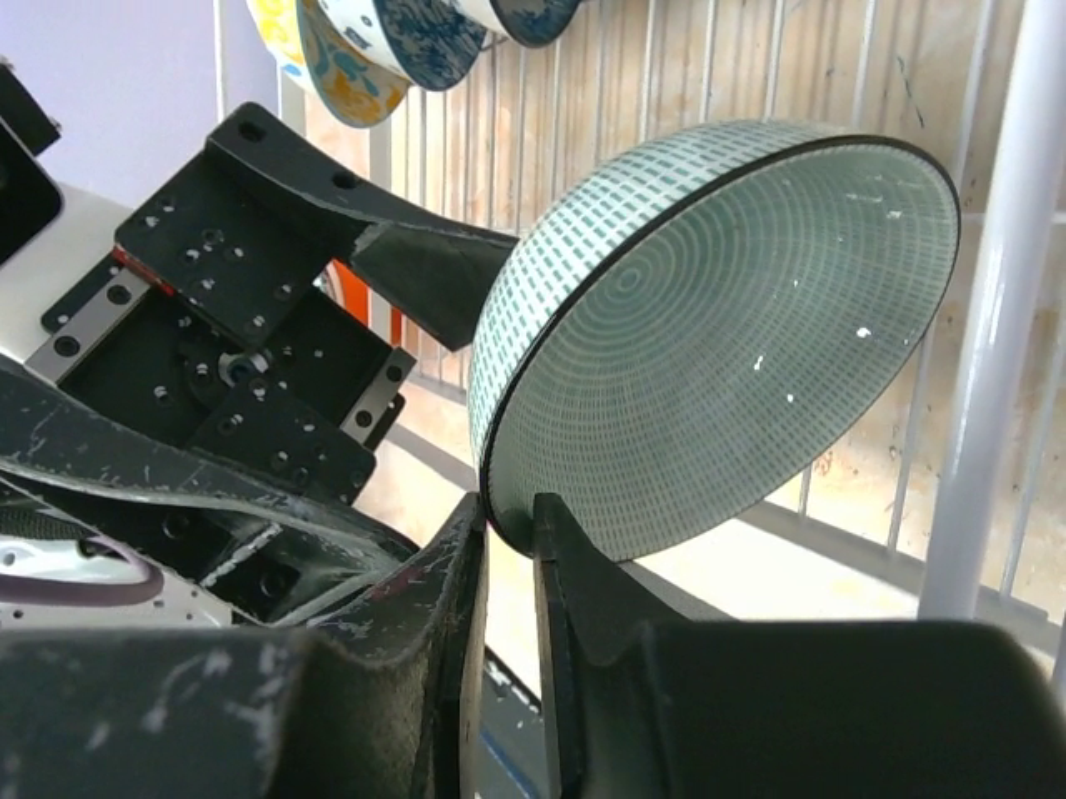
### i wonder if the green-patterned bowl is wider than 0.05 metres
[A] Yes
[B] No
A

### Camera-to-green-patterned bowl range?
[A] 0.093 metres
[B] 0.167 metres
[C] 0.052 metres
B

